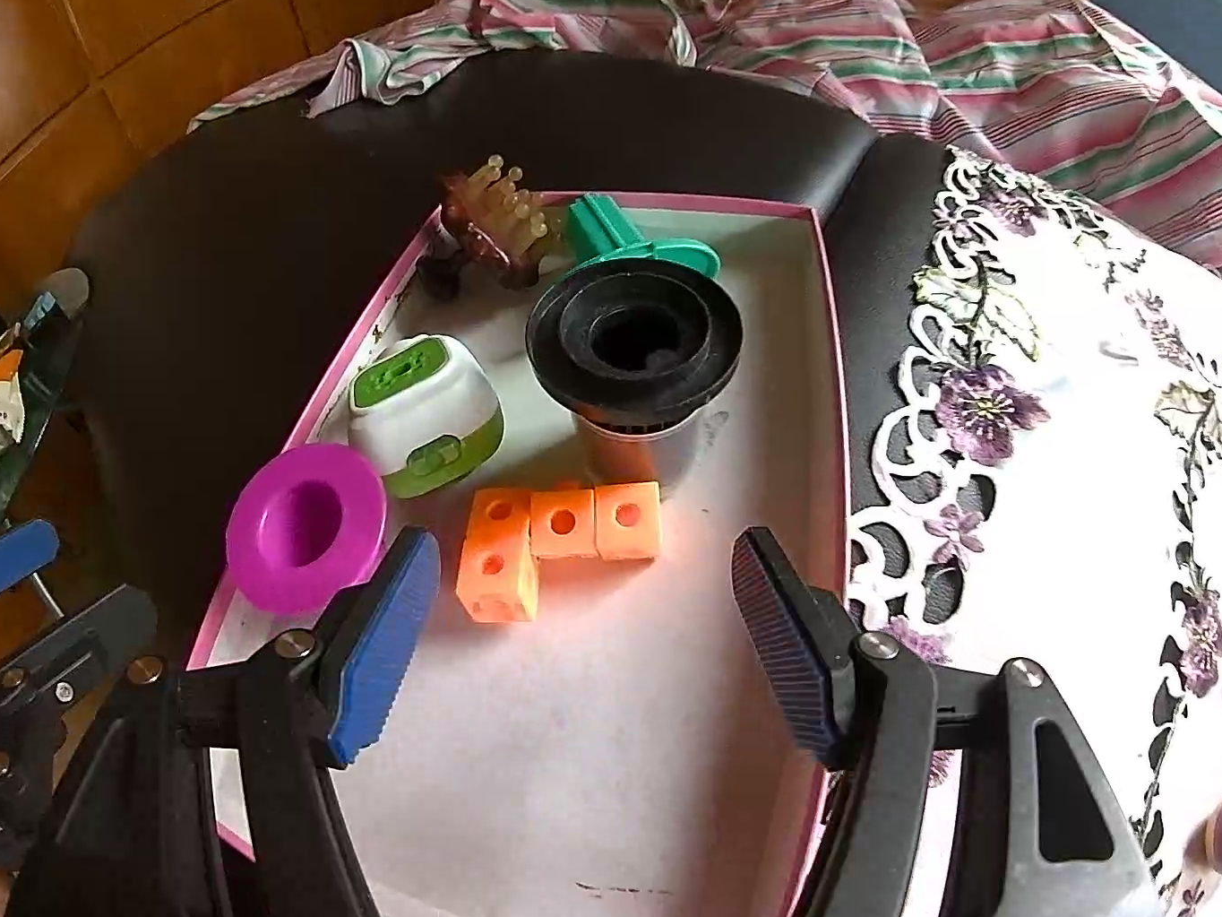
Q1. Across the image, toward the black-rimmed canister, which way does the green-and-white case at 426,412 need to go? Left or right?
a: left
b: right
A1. b

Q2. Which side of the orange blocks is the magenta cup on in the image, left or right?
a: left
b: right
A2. a

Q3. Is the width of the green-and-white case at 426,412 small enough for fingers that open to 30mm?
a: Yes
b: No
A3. b

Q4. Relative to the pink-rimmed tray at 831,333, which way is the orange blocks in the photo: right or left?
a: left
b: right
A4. a

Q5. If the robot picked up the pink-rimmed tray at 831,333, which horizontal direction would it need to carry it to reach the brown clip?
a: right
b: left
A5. b

